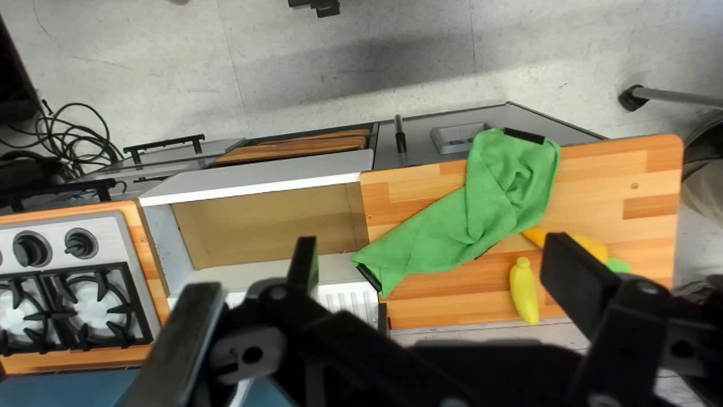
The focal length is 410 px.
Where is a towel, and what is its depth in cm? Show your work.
Pixel: (495, 207)
Edge pixels: (410, 274), (548, 139)
Size in pixels = sqrt((548 - 410)**2 + (274 - 139)**2) = 193 px
True size ~ 24.0 cm
Distance from the camera = focal length * true size / size in pixels = 410 * 24.0 / 193 = 51.0 cm
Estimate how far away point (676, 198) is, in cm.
50.8
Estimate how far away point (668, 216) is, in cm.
51.5
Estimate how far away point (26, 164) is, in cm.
115.8
